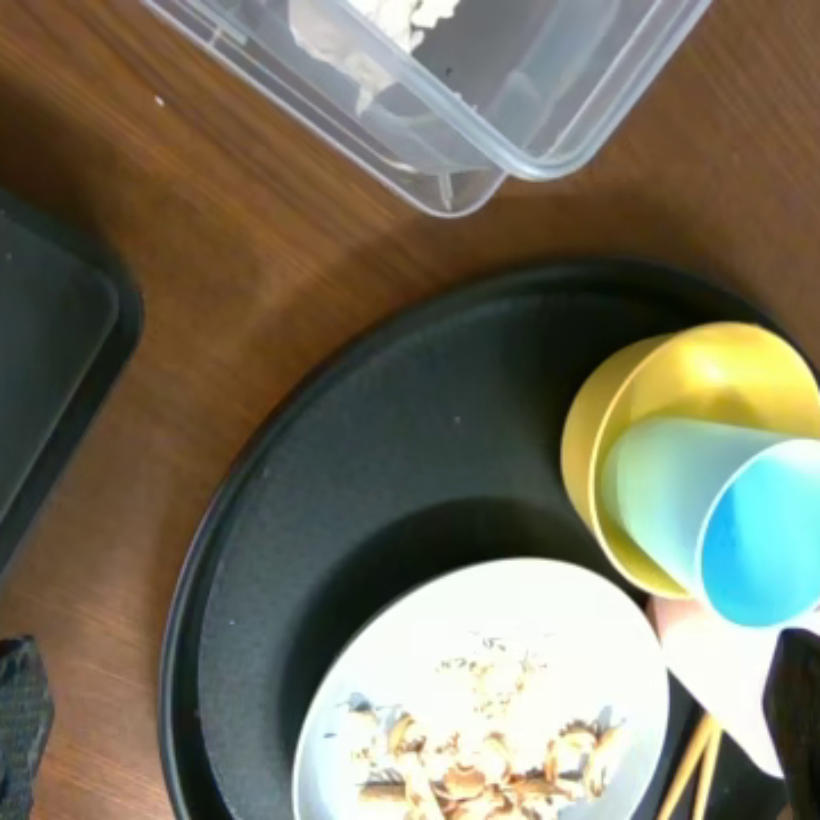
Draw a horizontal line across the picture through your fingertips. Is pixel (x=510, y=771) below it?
yes

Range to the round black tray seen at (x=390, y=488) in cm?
approximately 32.0 cm

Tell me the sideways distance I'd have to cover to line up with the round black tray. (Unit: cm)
left by 1.0 cm

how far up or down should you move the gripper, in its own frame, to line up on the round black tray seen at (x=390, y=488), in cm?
down by 9.8 cm

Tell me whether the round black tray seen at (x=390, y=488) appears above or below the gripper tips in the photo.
above

